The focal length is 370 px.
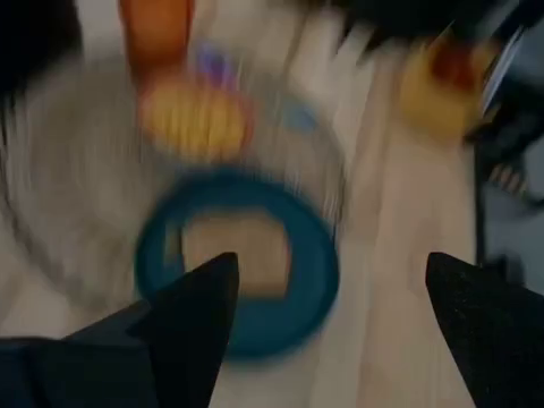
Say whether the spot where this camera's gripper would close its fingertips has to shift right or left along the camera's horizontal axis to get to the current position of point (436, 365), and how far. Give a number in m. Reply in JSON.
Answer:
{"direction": "right", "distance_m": 0.169}

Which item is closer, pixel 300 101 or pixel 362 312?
pixel 362 312

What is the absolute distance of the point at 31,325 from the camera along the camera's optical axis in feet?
1.05

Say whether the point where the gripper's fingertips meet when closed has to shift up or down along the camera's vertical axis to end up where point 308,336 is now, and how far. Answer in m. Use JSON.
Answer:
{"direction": "down", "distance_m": 0.104}

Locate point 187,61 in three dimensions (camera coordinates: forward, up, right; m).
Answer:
(0.498, 0.188, -0.111)

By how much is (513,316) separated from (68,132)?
1.460 ft

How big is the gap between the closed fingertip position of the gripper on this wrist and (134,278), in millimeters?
293

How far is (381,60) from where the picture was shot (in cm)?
64.8

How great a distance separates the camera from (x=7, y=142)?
38.9 centimetres

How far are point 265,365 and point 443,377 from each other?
0.21 metres

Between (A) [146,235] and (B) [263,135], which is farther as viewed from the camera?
(B) [263,135]

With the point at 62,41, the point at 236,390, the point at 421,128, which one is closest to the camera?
the point at 236,390

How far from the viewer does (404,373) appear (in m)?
0.39

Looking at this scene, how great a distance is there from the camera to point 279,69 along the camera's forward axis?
1.830 feet

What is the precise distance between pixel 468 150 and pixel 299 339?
0.46 metres

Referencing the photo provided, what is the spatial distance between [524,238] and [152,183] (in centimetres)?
196.5

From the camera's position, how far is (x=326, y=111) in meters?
0.54

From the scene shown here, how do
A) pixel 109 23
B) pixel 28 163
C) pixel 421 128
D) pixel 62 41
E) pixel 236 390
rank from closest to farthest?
pixel 236 390 → pixel 28 163 → pixel 62 41 → pixel 109 23 → pixel 421 128

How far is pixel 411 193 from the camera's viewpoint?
51.6 cm

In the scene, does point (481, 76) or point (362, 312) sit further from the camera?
point (481, 76)

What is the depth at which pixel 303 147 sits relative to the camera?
49.1 centimetres

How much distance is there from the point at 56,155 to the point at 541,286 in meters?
2.00

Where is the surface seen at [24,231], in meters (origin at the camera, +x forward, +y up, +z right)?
(0.352, -0.025, -0.224)

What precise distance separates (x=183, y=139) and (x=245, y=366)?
0.750 ft

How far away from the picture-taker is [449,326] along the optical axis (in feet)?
0.29

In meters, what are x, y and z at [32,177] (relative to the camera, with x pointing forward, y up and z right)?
(0.378, 0.026, -0.233)

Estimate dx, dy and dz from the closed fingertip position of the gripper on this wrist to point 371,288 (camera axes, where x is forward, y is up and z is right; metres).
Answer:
(0.317, -0.080, 0.098)
